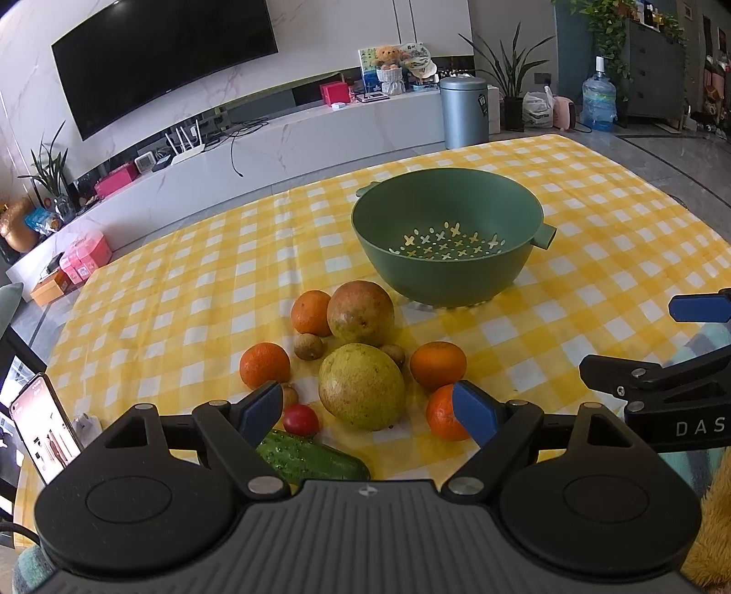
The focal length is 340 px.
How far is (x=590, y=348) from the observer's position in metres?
0.270

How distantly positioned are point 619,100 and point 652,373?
2.919m

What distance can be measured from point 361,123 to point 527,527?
1.830m

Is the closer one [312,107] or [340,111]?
[340,111]

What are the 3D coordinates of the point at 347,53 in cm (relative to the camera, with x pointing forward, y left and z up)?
(151.1, 10.7, 139.7)

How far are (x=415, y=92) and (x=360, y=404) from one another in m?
1.862

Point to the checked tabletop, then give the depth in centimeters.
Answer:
[183, 283], 45.2 centimeters

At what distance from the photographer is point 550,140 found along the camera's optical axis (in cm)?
63.8

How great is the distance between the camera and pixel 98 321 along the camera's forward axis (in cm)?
43.2

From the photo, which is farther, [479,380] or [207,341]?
[207,341]

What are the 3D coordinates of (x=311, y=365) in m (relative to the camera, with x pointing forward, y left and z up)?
(0.312, 0.052, -0.056)

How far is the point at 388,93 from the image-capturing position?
1620 mm

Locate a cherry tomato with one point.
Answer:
(302,421)

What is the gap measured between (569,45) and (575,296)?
2631 millimetres

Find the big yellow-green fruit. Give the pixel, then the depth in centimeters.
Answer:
(361, 389), 22.6 centimeters

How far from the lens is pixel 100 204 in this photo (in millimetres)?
1399

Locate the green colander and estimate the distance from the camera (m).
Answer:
[450,238], 0.420 m

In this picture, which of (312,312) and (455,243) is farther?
(455,243)

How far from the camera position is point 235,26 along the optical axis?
3.852 feet

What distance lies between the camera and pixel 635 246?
352mm

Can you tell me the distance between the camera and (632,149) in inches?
61.71

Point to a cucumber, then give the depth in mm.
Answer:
(315,459), 215 mm
